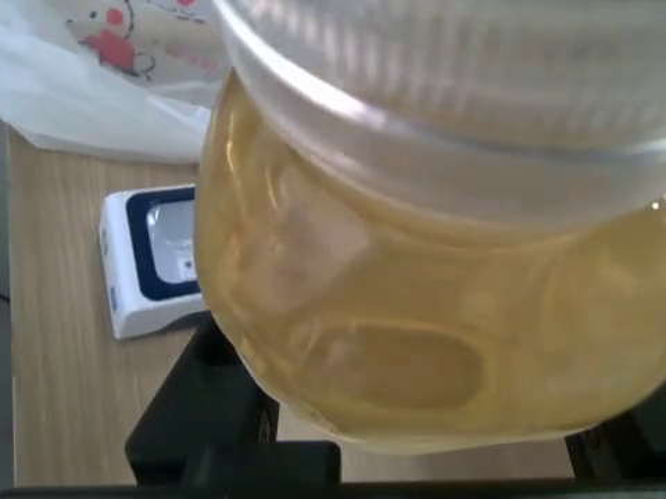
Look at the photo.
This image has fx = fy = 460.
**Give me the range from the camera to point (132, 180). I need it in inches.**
15.8 in

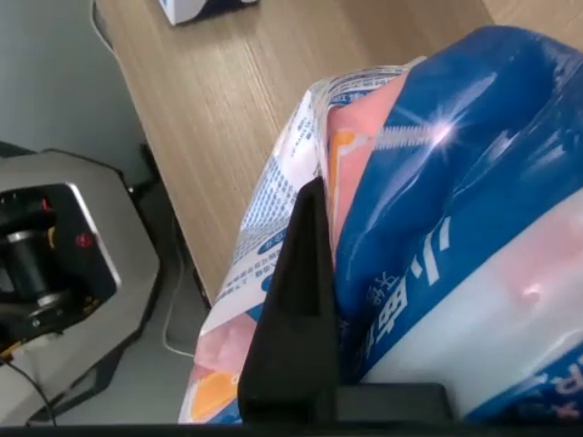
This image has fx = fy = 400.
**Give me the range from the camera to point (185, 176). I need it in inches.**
16.1 in

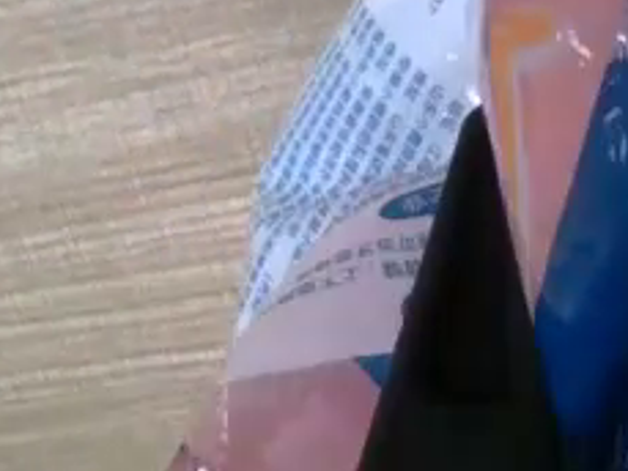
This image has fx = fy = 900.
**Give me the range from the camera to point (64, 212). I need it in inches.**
8.5 in

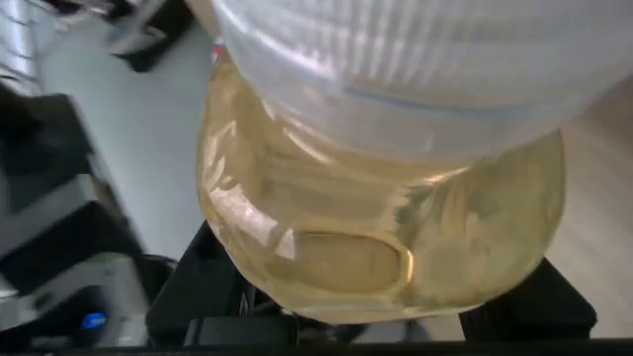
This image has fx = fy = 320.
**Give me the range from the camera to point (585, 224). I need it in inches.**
12.5 in

